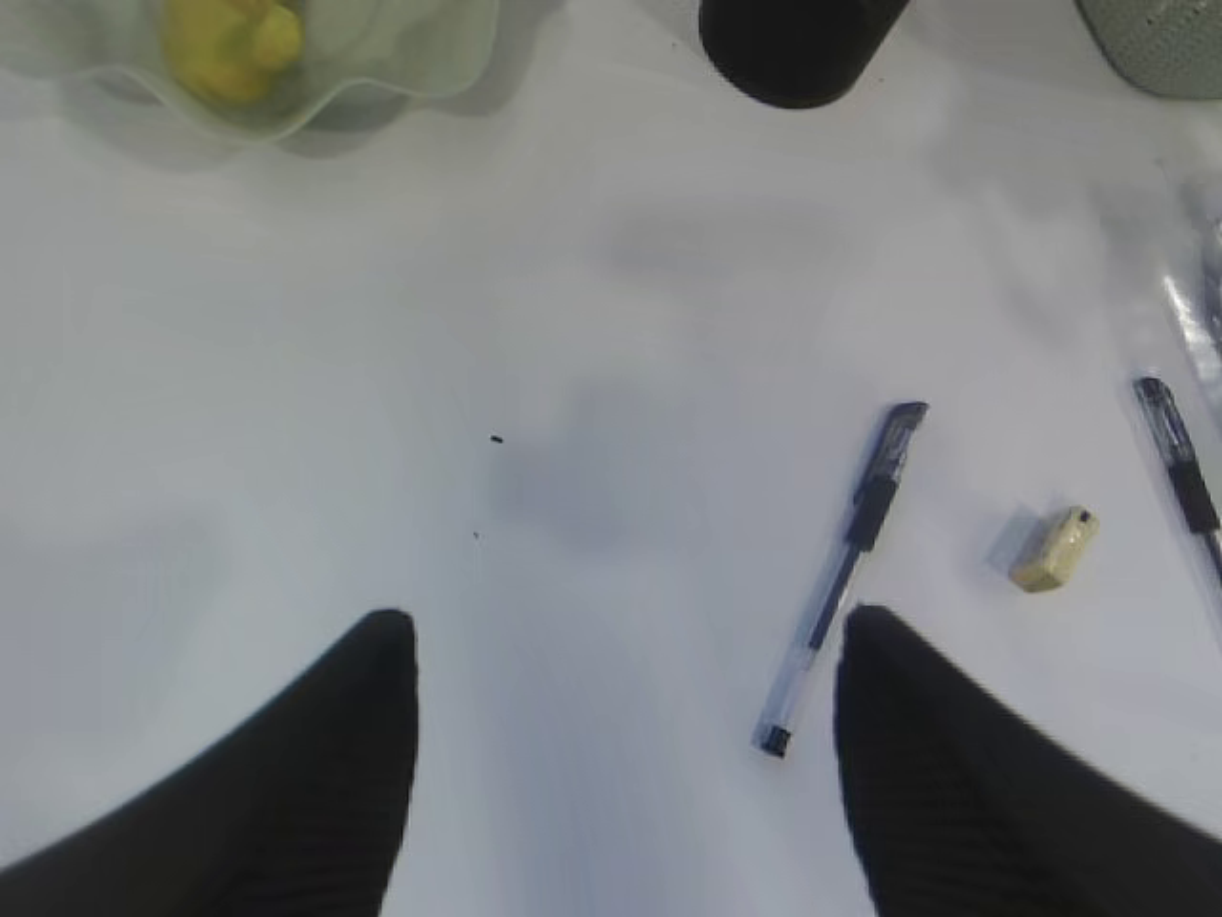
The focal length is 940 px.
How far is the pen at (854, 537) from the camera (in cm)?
36.4
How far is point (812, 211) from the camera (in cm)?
40.1
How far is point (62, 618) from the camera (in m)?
0.294
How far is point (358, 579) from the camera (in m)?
0.315
